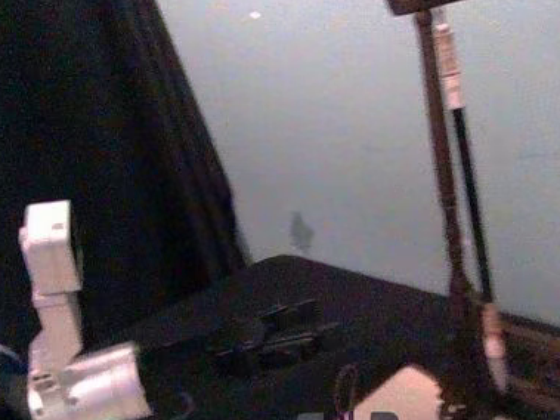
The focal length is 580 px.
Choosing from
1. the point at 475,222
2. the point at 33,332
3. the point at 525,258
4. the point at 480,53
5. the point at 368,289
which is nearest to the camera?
the point at 475,222

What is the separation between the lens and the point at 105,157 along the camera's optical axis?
97.6 cm

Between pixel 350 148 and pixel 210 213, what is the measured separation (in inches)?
15.29

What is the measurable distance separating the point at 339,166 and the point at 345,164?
0.01m

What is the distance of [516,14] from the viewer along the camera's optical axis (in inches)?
19.08

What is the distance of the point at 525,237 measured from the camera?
0.56m

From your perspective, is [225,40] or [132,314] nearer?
[225,40]

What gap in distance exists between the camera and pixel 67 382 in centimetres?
39.7

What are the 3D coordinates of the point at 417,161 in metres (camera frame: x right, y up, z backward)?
(0.155, 0.054, -0.649)

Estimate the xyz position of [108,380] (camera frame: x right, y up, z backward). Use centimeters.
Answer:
(-11.8, -11.9, -40.5)

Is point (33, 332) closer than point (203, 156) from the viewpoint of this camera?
Yes

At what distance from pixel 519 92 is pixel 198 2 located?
54.3 centimetres

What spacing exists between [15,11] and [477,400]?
830 mm

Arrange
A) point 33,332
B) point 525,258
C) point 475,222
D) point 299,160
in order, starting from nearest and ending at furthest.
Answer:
1. point 475,222
2. point 525,258
3. point 299,160
4. point 33,332

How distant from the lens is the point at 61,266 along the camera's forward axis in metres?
0.33

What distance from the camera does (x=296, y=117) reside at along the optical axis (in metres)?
0.81

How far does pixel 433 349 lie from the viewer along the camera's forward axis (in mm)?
586

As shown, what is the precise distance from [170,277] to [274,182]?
0.28 meters

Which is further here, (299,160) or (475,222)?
(299,160)

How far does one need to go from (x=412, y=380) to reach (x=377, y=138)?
0.952 ft

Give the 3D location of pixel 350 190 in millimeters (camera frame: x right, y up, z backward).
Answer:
(95, 26, -772)

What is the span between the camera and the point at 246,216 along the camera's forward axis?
1044 mm

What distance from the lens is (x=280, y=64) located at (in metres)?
0.79
